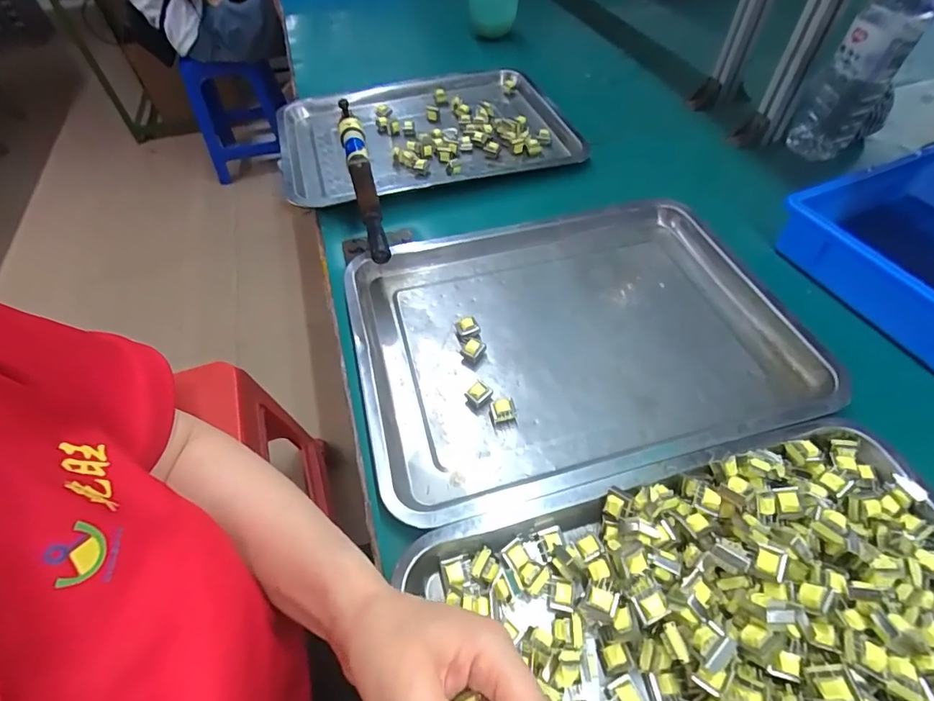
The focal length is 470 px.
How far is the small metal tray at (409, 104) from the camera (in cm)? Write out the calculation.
Edge pixels: (280, 164), (562, 117)
Actual span ≈ 40.8 cm
Span in pixels = √((562 - 280)² + (164 - 117)²) = 286 px
Distance = focal length · actual span / span in pixels = 470 · 40.8 / 286 = 67.0 cm
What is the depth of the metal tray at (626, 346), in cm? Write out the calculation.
Edge pixels: (376, 485), (826, 355)
Actual span ≈ 44.7 cm
Span in pixels = √((826 - 376)² + (485 - 355)²) = 468 px
Distance = focal length · actual span / span in pixels = 470 · 44.7 / 468 = 44.9 cm
